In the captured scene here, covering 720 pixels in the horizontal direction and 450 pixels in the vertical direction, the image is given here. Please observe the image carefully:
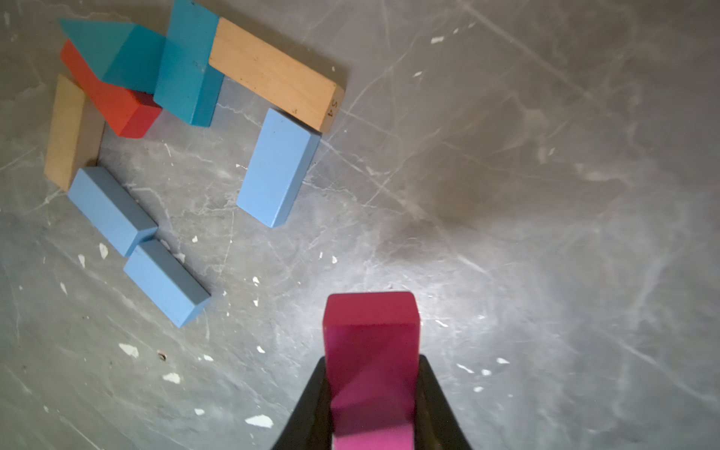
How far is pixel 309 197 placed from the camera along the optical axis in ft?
0.537

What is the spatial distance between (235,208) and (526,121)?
0.184 meters

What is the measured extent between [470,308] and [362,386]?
0.103 metres

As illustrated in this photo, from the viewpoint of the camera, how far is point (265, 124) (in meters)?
0.145

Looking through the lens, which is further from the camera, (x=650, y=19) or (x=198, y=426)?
(x=198, y=426)

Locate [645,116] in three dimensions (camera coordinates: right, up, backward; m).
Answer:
(0.134, 0.048, -0.119)

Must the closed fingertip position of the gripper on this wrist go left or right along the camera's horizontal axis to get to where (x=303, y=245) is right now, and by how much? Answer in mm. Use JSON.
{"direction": "left", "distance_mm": 40}

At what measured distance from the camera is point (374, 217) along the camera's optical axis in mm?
157

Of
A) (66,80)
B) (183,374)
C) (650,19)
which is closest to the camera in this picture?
(650,19)

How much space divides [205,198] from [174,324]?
0.365 feet

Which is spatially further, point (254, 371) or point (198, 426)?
point (198, 426)

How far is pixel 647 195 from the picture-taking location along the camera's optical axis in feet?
0.411

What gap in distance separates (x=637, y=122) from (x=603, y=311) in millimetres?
93

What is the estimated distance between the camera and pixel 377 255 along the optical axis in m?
0.161

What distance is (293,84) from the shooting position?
0.137 m

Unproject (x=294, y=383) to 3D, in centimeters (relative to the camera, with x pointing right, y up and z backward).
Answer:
(-5.3, -11.7, -19.9)

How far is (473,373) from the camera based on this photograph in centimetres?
16.4

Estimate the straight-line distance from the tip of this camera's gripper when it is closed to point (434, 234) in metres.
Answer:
0.084

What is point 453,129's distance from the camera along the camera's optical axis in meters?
0.137

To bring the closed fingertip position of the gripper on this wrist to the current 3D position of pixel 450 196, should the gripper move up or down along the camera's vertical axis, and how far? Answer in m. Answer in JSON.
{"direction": "up", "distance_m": 0.066}

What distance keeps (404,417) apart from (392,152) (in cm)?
11.7

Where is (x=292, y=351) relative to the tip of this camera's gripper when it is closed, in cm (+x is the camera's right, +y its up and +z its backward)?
(-5.3, -3.9, -9.7)

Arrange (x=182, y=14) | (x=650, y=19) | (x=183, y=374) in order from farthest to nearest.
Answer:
1. (x=183, y=374)
2. (x=182, y=14)
3. (x=650, y=19)

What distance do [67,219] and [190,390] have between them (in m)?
0.173

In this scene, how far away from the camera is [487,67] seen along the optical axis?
12.8cm

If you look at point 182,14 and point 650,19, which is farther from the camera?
point 182,14

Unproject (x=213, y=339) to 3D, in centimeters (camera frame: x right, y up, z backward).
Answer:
(-12.1, -8.8, -20.7)
